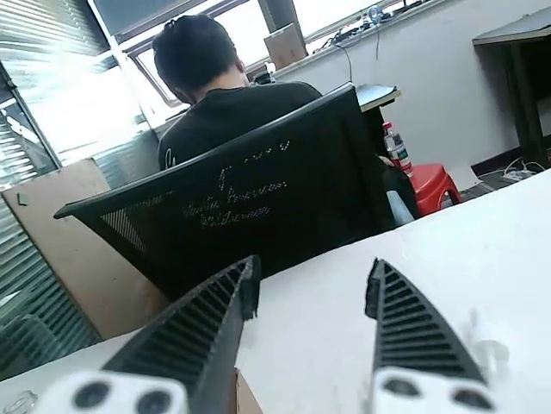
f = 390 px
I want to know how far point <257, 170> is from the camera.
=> about 55.0 cm
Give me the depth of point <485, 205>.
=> about 45.0 cm
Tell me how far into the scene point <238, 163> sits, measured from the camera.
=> about 53.1 cm
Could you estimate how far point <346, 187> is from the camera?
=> about 62.9 cm
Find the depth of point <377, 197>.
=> about 65.6 cm
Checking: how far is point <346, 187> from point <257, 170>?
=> about 16.1 cm
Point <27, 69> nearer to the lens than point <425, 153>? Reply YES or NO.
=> YES
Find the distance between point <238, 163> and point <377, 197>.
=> about 25.8 cm
